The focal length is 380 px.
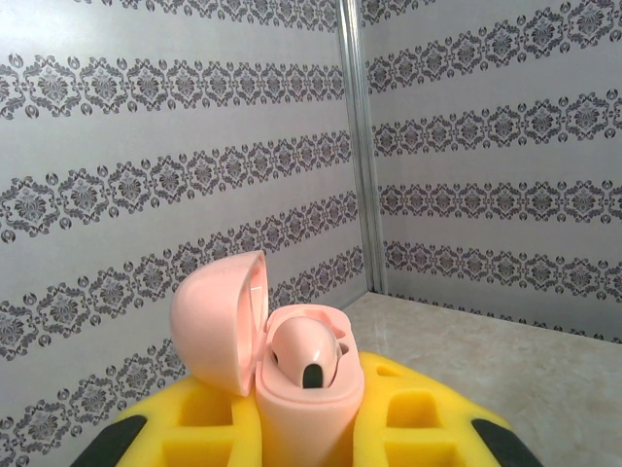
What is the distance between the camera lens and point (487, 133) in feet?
2.25

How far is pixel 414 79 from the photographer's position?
751 mm

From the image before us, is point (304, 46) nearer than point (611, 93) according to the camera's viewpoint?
No

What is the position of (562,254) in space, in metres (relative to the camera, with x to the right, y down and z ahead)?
(0.447, 0.031, 0.657)

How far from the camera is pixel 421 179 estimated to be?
31.60 inches

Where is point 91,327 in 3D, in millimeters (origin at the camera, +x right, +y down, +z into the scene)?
(-283, 121, 505)

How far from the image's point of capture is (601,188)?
23.35 inches

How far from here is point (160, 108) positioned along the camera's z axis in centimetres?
55.2

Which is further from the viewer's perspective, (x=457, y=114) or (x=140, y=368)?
(x=457, y=114)

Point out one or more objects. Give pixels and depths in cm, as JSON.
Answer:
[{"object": "lid", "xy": [219, 321], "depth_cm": 6.5}, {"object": "pink charging case", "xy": [309, 399], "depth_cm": 6.4}]

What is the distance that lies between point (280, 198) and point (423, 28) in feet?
1.37

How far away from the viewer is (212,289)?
0.07 meters

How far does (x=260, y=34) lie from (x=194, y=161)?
0.27m

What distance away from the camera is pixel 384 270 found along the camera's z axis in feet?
3.06

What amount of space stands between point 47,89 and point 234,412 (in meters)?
0.53

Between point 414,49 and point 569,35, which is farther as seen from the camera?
point 414,49

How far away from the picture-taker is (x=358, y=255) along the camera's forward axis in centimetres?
91.3

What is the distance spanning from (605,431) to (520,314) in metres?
0.32
